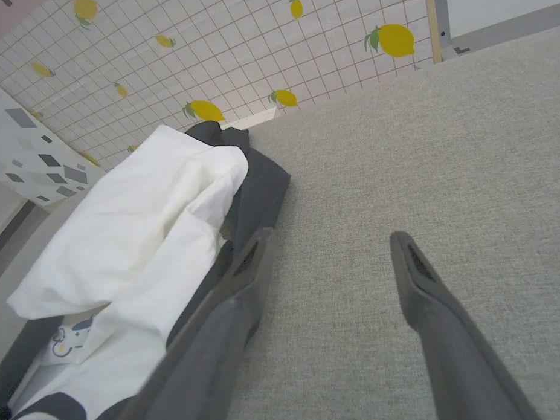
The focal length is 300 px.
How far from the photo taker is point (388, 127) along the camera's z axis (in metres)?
0.26

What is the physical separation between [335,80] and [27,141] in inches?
45.38

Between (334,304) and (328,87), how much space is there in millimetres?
772

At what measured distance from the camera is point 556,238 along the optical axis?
13.7 cm

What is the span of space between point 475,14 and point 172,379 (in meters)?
1.08

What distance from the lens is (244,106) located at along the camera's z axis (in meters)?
0.93

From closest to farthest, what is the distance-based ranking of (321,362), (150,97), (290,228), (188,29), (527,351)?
(527,351)
(321,362)
(290,228)
(188,29)
(150,97)

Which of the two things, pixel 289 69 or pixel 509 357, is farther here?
pixel 289 69

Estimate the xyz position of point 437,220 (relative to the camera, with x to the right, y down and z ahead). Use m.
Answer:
(0.100, 0.007, 0.178)

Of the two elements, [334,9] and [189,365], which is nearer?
[189,365]

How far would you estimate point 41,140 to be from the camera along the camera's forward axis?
1.18 metres

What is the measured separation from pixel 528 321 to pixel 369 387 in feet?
0.27

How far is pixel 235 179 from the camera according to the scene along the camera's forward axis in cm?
25.5

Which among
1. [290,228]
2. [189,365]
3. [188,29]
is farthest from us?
[188,29]

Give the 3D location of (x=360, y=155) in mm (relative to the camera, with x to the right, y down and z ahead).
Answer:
(70, -48, 252)

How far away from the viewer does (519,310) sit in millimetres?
128

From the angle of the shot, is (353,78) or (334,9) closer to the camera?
(334,9)

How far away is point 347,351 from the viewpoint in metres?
0.16

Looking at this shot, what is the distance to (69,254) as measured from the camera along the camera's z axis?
0.24m

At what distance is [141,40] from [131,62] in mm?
80

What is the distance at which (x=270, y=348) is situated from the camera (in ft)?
0.60

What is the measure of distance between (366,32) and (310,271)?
70.9 cm

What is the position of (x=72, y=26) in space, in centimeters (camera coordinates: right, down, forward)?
(-54.4, -48.1, 83.1)
